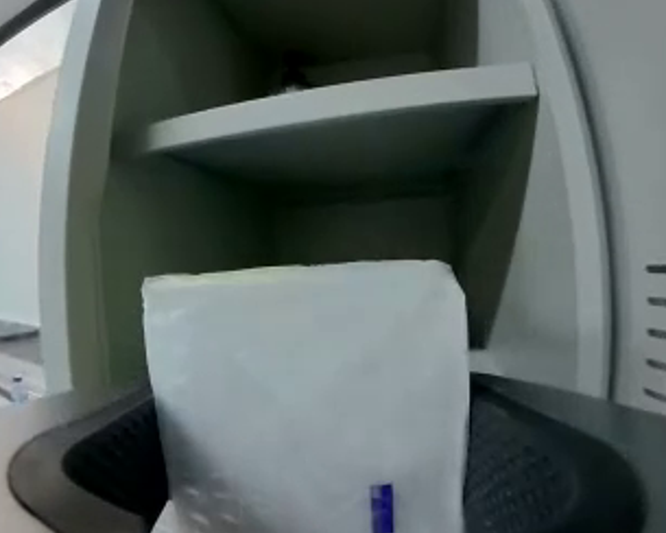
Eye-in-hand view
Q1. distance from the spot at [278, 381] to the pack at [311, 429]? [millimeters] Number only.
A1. 13

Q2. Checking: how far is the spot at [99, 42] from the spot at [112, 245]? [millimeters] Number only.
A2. 132

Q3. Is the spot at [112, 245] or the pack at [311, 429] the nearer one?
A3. pack at [311, 429]

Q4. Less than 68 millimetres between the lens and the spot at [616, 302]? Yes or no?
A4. No

